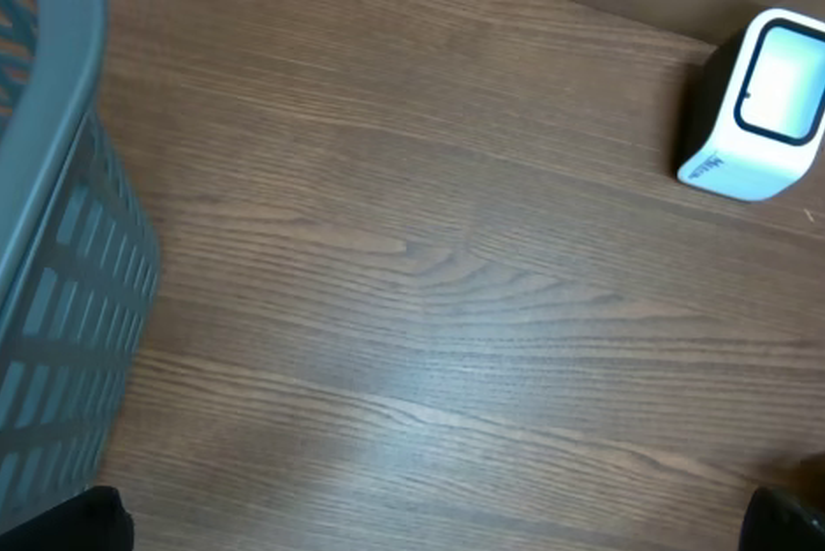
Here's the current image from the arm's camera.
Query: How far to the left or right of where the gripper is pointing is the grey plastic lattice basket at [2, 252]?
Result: The side offset from the fingertips to the grey plastic lattice basket at [2, 252] works out to 4.5 inches left.
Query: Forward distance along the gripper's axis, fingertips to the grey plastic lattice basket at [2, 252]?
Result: The fingertips would draw even with the grey plastic lattice basket at [2, 252] after a forward move of 3.2 inches.
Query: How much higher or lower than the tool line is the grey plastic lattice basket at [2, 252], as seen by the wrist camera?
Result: In the wrist view, the vertical jog that puts the tool tip in line with the grey plastic lattice basket at [2, 252] is 0.7 inches up.
